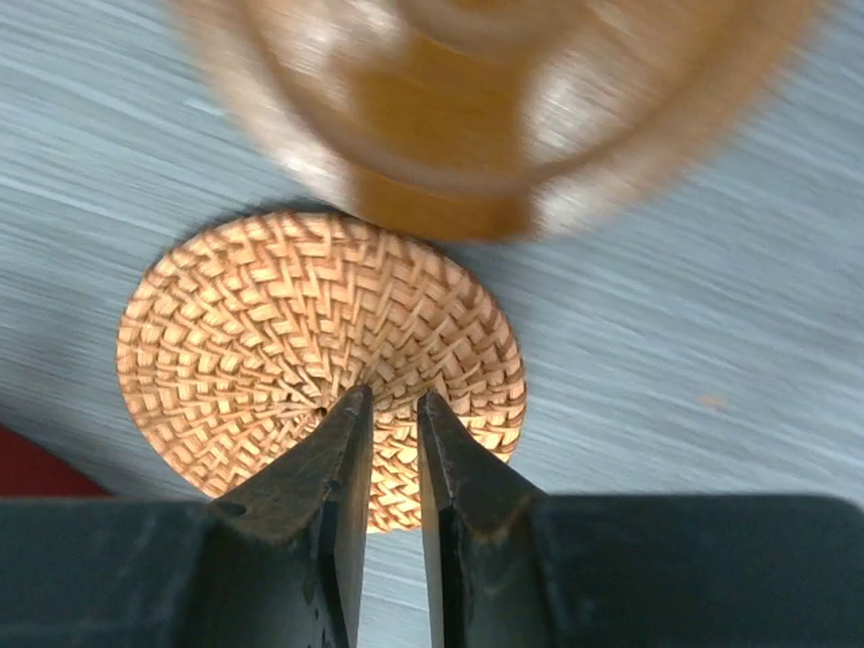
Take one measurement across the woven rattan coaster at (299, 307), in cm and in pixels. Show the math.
Physical size: about 10.2 cm
Edge pixels: (120, 323), (523, 409)
Size in pixels = sqrt((523 - 120)^2 + (409 - 323)^2) = 412 px
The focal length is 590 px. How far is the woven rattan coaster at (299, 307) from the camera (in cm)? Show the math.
Depth = focal length * physical size / size in pixels = 590 * 10.2 / 412 = 14.6 cm
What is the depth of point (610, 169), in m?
0.109
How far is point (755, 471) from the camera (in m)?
0.163
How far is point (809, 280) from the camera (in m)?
0.129
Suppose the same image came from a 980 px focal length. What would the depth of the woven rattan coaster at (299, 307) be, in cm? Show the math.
Depth = focal length * physical size / size in pixels = 980 * 10.2 / 412 = 24.3 cm
